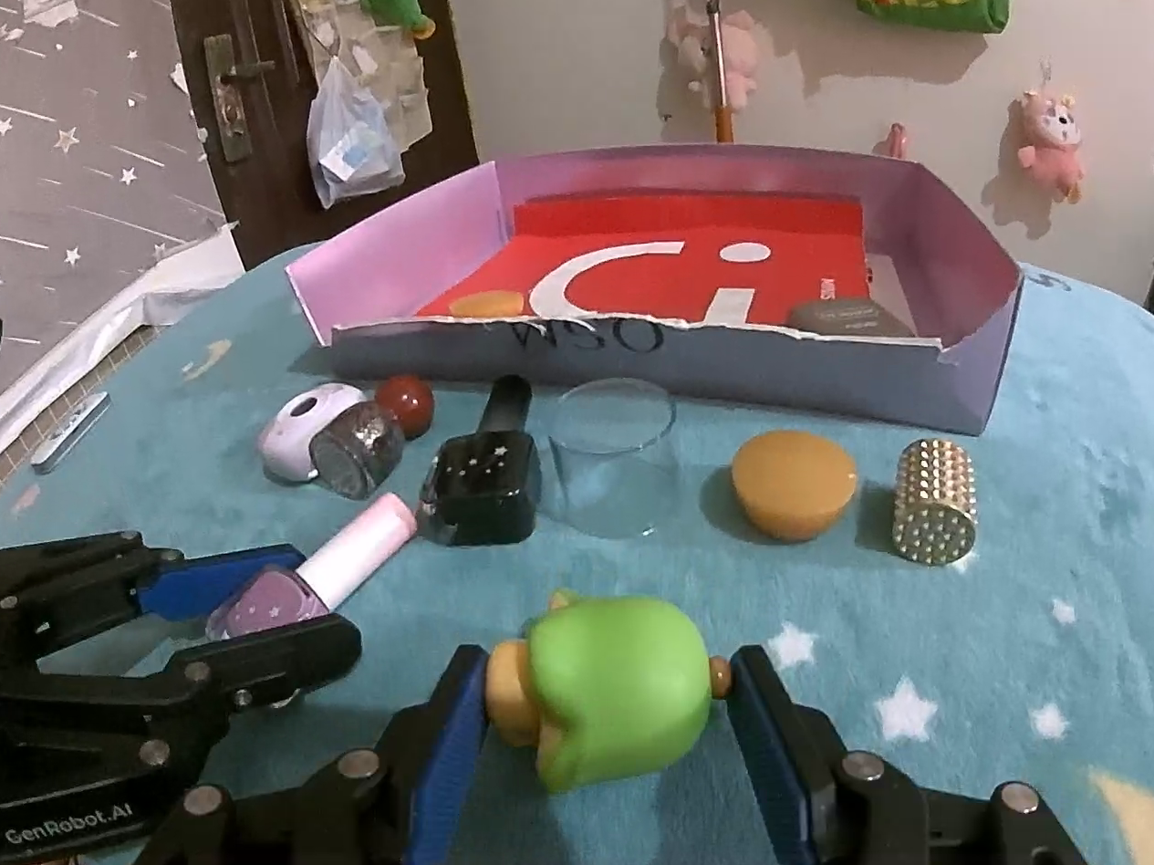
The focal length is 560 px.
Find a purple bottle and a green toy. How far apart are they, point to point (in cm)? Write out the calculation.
Purple bottle: pixel (279, 600), depth ≈ 14.0 cm
Green toy: pixel (617, 701), depth ≈ 9.6 cm
Offset in the image plane ≈ 9.7 cm
Depth offset = 14.0 − 9.6 = 4.4 cm
Straight-line distance = √(offset in the image plane² + depth offset²) = √(9.7² + 4.4²) = 10.7 cm
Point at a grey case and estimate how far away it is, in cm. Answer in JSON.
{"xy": [849, 317], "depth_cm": 20.5}
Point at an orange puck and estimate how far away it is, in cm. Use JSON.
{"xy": [795, 482], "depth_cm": 15.1}
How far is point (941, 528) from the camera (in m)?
0.134
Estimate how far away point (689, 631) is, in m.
0.106
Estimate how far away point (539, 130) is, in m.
1.169
